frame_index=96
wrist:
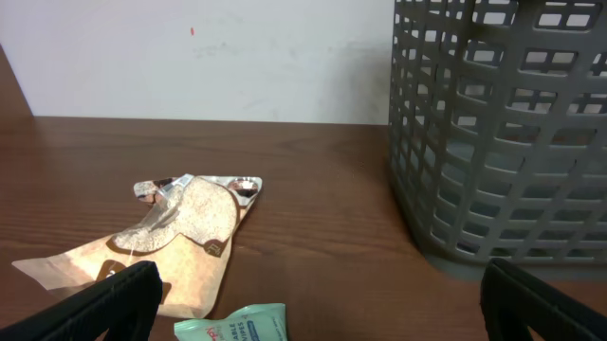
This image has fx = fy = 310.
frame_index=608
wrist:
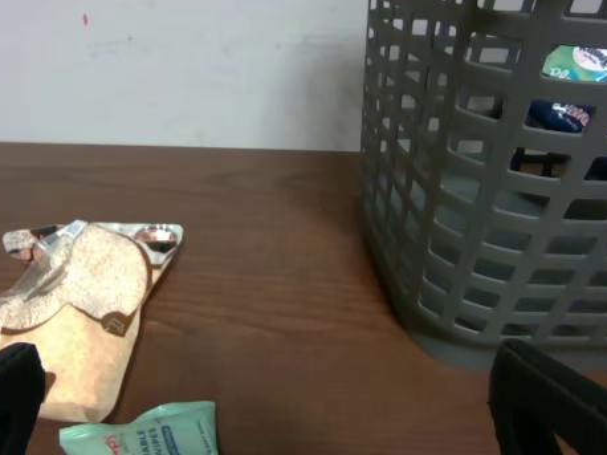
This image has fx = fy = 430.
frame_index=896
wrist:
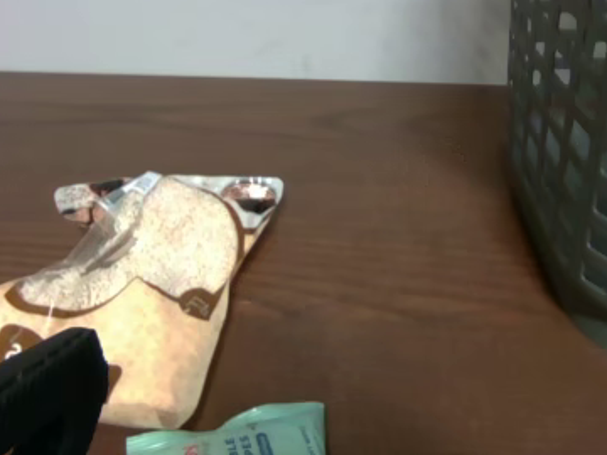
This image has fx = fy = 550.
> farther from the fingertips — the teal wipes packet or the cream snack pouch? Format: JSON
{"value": "cream snack pouch"}
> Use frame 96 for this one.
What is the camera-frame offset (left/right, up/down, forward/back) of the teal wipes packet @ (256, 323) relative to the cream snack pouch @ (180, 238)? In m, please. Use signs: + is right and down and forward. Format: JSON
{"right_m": 0.090, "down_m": 0.045, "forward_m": -0.084}
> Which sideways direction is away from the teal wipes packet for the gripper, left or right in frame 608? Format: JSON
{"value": "right"}
